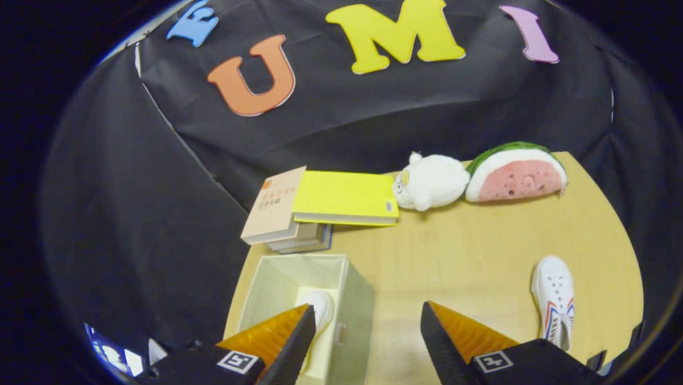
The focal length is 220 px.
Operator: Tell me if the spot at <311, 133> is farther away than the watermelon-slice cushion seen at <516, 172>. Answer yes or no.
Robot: Yes.
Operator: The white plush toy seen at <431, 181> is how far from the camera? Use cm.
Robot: 47.9 centimetres.
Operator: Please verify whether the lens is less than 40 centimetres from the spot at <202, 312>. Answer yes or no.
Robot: No.
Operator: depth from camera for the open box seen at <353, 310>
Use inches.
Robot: 12.0 inches.
